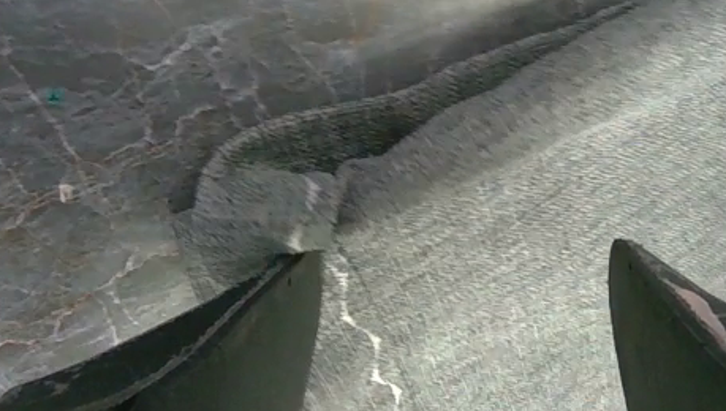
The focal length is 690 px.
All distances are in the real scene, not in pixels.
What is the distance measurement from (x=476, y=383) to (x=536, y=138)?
0.278 feet

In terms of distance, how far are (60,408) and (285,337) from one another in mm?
57

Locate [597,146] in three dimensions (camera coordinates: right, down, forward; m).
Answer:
(0.060, -0.015, 0.167)

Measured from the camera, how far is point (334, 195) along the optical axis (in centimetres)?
14.1

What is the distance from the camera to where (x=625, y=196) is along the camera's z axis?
0.18 metres

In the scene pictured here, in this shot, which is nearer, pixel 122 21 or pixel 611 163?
pixel 122 21

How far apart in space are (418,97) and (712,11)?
2.98 inches

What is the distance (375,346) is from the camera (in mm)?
178

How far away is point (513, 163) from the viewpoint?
0.512 feet

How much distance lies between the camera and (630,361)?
0.12 metres

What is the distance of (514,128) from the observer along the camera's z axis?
150mm

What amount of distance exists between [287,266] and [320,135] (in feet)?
0.10

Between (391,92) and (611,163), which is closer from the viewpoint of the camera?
(391,92)

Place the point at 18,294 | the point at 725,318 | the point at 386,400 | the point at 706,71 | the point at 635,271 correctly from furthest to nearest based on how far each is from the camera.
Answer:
the point at 386,400 → the point at 706,71 → the point at 18,294 → the point at 635,271 → the point at 725,318

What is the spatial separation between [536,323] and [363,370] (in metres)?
0.06

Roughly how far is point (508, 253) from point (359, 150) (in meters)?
0.05

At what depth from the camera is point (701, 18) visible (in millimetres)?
152

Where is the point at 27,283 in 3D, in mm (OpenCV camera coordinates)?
(-62, 14, 139)

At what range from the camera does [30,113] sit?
0.401 feet

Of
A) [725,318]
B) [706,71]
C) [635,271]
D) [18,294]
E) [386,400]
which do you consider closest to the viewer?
[725,318]

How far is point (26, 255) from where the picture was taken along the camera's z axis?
0.444 feet

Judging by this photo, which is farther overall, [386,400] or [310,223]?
[386,400]

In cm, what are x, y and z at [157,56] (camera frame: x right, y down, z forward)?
(-3.5, -2.6, 12.4)
